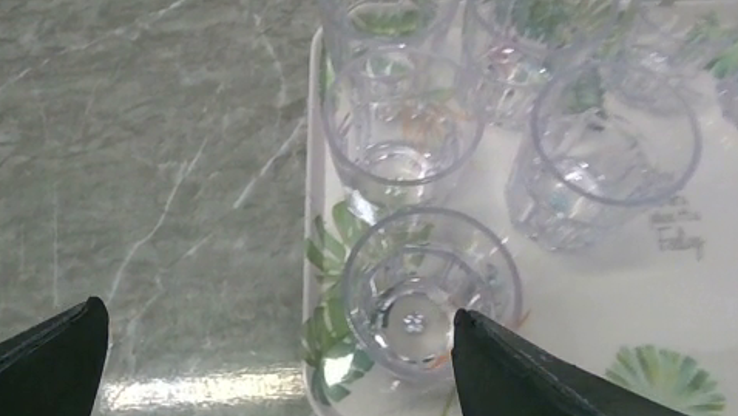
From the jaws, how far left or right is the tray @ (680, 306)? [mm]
233 mm to the right
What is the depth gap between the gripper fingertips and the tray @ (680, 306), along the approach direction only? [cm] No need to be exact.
12 cm
